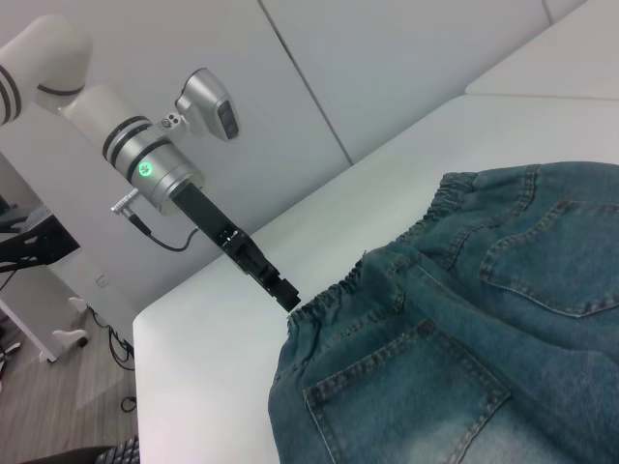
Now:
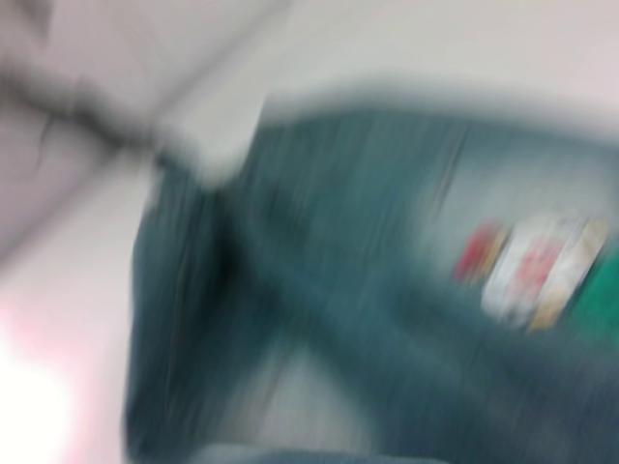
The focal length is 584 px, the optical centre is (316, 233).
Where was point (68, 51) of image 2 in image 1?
[251, 127]
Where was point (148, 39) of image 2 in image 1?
[324, 121]
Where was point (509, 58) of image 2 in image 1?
out of view
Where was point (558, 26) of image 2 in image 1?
out of view
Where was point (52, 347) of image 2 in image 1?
[199, 410]
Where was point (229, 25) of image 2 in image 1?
[401, 114]
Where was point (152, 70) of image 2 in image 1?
[322, 150]
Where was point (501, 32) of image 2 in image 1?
out of view
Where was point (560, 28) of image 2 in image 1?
out of view
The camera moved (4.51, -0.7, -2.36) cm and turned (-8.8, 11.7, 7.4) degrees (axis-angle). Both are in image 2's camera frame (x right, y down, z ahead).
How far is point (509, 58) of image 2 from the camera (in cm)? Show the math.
Same point in image 1: out of view, so can't triangulate
Depth by eye ≈ 45.0 cm
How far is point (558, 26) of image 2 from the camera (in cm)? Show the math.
Same point in image 1: out of view, so can't triangulate
Depth by eye ≈ 44.2 cm
